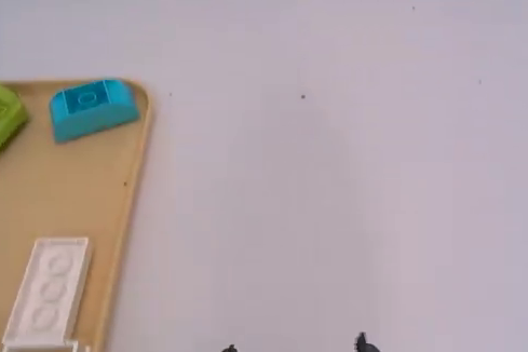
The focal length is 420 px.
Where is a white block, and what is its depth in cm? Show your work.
Position in the image: (43, 315)
Opposite edges: (34, 344), (67, 239)
Size in pixels = √((67 − 34)² + (344 − 239)²) = 110 px
Physical size ≈ 6.4 cm
Depth = focal length × physical size / size in pixels = 420 × 6.4 / 110 = 24.4 cm
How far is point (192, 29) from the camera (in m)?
0.396
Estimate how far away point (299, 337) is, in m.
0.234
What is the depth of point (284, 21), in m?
0.403
